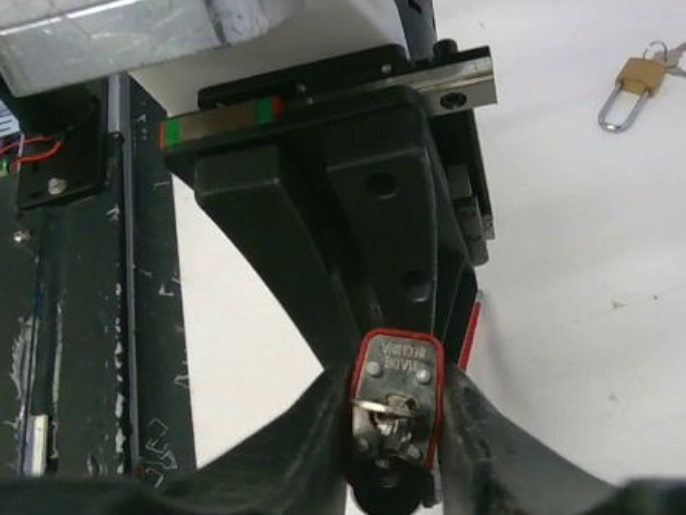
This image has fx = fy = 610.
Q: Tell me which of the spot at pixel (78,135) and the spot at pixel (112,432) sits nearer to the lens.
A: the spot at pixel (112,432)
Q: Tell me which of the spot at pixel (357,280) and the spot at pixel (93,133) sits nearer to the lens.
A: the spot at pixel (357,280)
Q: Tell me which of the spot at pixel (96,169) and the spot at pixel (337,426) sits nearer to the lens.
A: the spot at pixel (337,426)
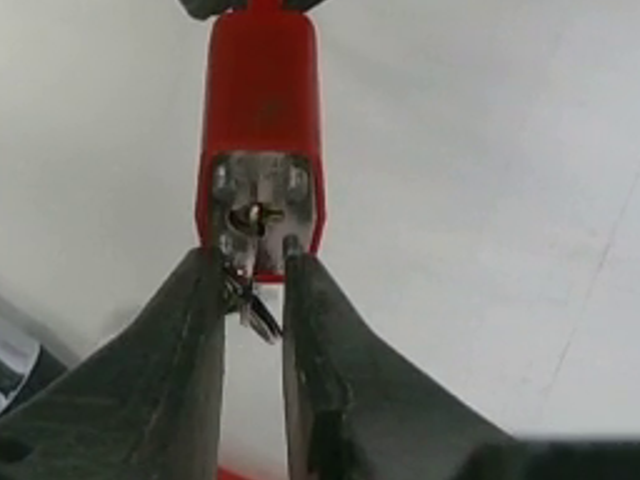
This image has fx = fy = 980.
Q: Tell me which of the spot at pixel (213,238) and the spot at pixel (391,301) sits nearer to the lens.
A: the spot at pixel (213,238)
